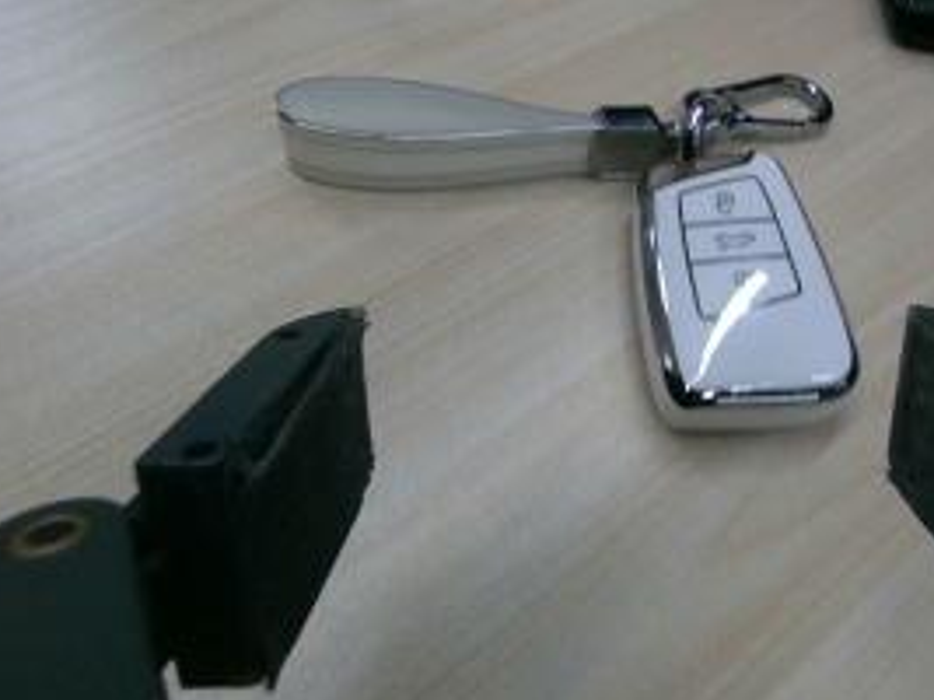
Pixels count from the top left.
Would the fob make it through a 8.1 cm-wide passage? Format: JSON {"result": true}
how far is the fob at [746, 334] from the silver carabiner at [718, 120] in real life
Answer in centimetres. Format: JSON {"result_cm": 7.2}
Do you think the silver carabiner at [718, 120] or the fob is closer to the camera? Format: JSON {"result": "fob"}
